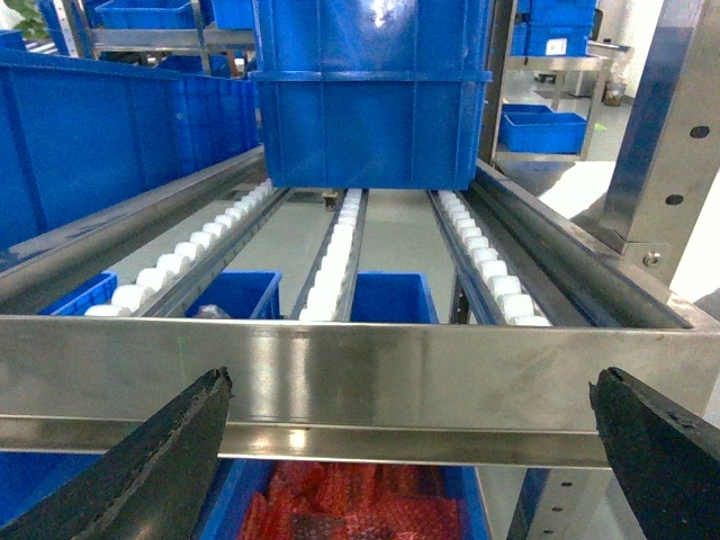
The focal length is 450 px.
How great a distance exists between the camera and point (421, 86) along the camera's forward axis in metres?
0.633

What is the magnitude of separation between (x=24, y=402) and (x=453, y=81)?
0.597 meters

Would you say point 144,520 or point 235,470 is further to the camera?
point 235,470

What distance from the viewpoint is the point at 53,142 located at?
44.0 cm

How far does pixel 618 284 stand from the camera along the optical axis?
1.044ft

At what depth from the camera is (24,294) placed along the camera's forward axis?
333mm

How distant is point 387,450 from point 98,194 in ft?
1.465

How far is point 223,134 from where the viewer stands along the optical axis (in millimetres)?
854

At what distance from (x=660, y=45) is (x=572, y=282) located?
0.186 m

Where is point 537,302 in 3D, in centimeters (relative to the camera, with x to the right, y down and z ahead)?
(13.7, 1.8, 36.5)

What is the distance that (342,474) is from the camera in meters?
0.743

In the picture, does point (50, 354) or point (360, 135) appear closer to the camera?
point (50, 354)

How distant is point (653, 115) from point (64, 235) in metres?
0.481

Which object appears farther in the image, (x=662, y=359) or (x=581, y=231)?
(x=581, y=231)

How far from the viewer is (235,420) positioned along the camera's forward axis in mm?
266

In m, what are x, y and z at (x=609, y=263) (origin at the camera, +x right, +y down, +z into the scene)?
(0.179, -0.012, 0.333)

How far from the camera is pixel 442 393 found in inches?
9.98
